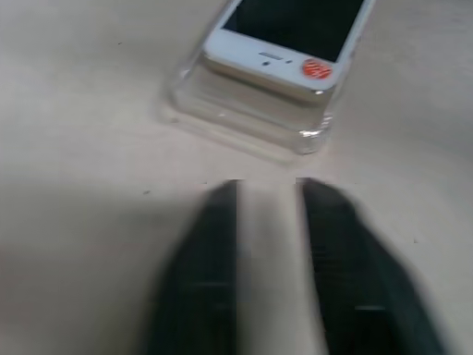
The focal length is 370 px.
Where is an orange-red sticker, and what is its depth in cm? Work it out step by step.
Pixel: (315, 69)
Endpoints: (302, 69), (332, 69)
Size in pixels = 332 - 302 = 30 px
True size ~ 1.2 cm
Depth = focal length * true size / size in pixels = 370 * 1.2 / 30 = 14.8 cm
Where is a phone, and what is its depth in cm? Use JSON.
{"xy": [286, 35], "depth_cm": 14.9}
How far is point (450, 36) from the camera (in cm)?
17.8
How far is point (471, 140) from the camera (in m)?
0.143
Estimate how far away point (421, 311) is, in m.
0.063
